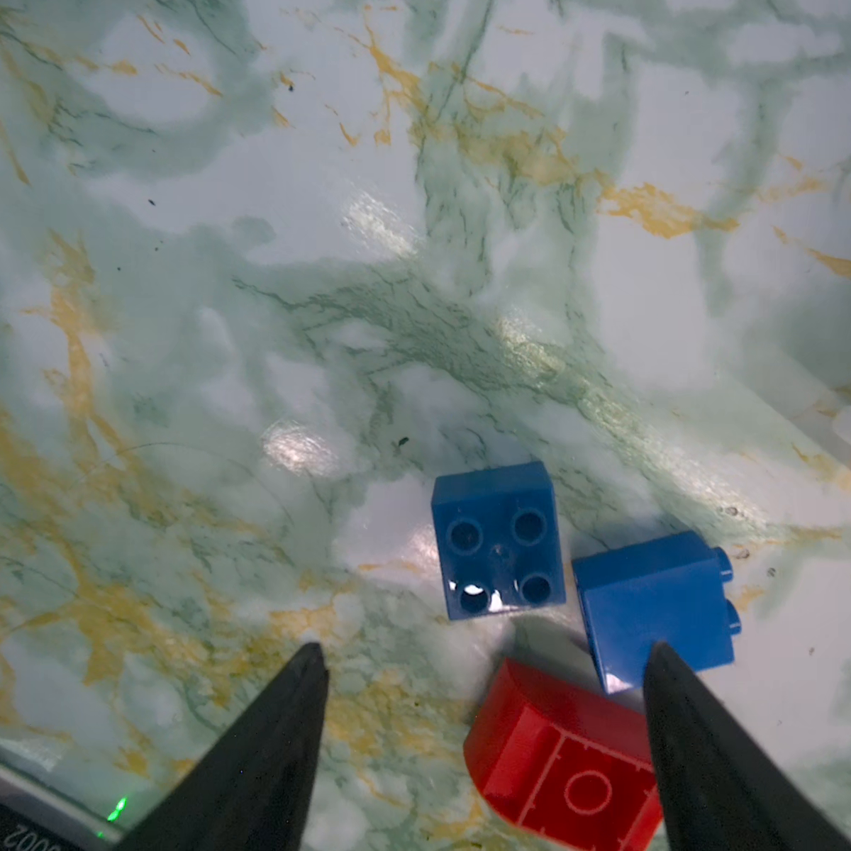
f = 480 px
Input: Working up from the photo's lower edge, would the blue brick @ (492, 506) be met later than the red lego @ (559, 752)?
[1] no [2] yes
Output: [2]
Input: Sorting the image centre and the red lego @ (559, 752) by x descending, which comes first, the centre or the object?
[1] the object [2] the centre
Output: [1]
